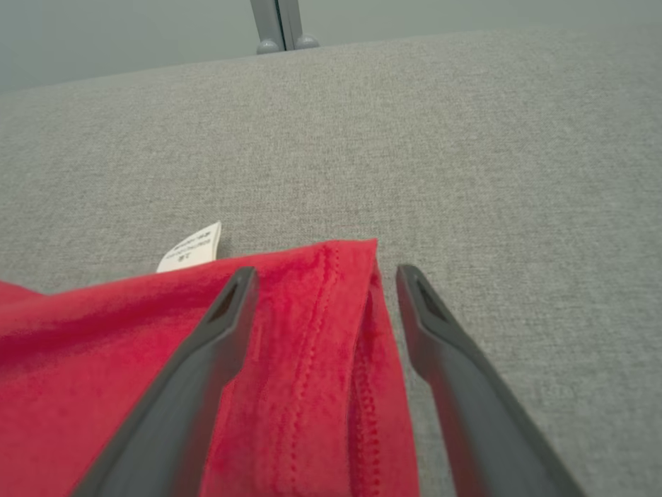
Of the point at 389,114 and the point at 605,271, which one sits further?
the point at 389,114

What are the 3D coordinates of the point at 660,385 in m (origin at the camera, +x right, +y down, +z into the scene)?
(0.099, 0.041, 0.106)

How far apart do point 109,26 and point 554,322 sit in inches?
28.95

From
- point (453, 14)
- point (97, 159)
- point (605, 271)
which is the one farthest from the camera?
point (453, 14)

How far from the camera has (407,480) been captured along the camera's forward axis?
3.66 inches

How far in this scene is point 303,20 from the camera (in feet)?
1.831

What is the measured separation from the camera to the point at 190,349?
75 mm

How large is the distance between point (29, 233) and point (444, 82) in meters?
0.242

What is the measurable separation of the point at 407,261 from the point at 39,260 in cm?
16.1

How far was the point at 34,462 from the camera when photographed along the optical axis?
0.098 m

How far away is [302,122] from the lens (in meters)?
0.198

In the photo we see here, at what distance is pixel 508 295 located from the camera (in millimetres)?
125

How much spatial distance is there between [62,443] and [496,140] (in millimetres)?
213

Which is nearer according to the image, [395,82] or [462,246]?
[462,246]

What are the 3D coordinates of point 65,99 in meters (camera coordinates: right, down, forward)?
(-0.207, -0.117, 0.257)

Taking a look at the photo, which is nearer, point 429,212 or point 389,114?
point 429,212

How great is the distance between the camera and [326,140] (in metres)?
0.185

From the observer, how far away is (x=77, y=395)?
10.7 cm

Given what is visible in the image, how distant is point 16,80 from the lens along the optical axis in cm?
61.4

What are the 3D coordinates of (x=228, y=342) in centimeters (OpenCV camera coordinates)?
(-2.4, 2.2, 8.1)

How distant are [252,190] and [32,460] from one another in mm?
126

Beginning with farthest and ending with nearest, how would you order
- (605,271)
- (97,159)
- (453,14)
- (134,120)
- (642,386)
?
(453,14) > (134,120) > (97,159) > (605,271) > (642,386)

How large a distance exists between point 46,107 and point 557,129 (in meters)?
0.342
